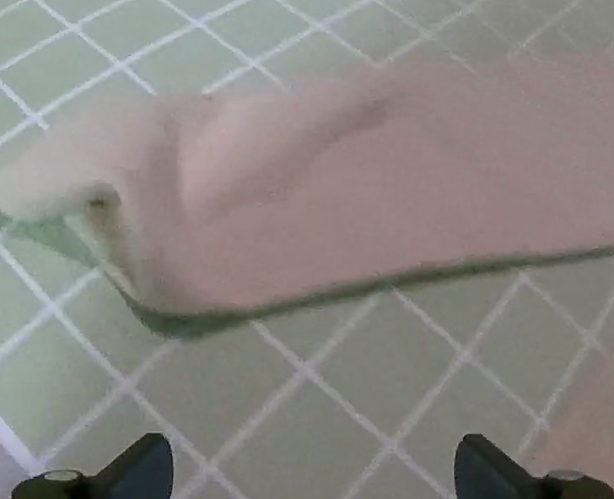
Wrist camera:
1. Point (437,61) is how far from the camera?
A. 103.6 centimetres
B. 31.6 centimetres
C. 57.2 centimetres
B.
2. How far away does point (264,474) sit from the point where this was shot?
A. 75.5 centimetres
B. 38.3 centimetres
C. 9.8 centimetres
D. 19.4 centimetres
D.
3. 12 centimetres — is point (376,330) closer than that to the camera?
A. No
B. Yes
A.
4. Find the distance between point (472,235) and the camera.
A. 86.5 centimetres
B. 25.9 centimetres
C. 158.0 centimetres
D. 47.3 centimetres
B.
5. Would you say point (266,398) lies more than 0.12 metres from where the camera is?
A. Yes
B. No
A.
